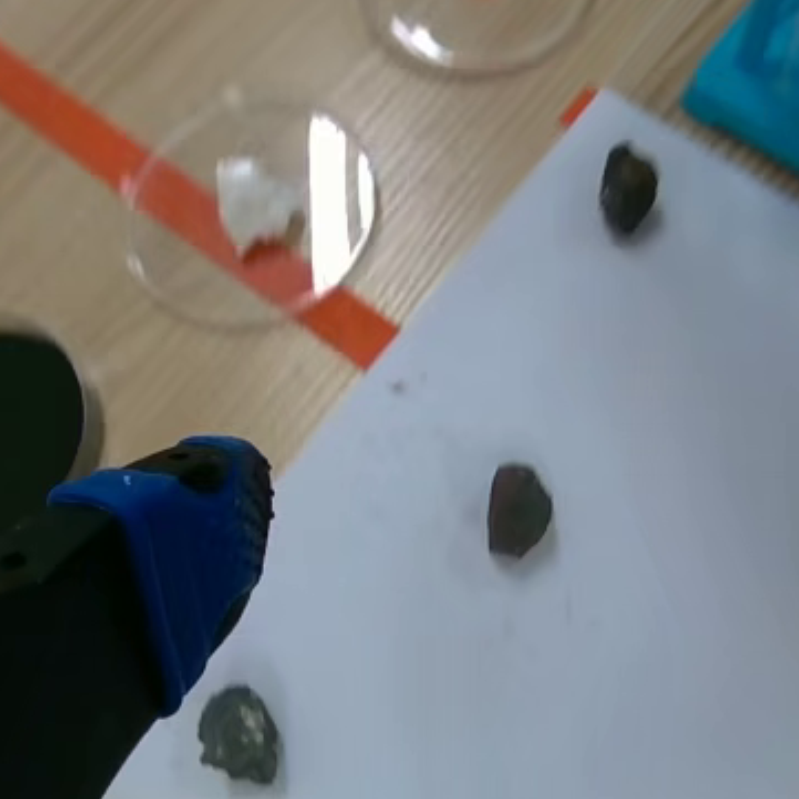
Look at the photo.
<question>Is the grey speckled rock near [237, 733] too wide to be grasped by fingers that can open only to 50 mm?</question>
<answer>no</answer>
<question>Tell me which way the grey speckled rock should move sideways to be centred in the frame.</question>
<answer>right</answer>
